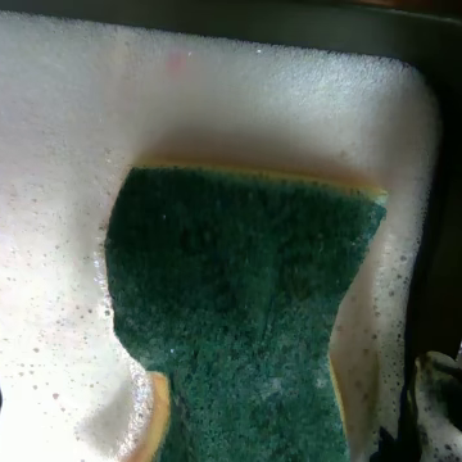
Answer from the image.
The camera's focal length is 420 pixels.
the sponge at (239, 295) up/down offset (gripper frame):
Up: 0.005 meters
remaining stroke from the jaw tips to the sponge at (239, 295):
0.026 meters
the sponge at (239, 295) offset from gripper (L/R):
Right: 0.009 meters
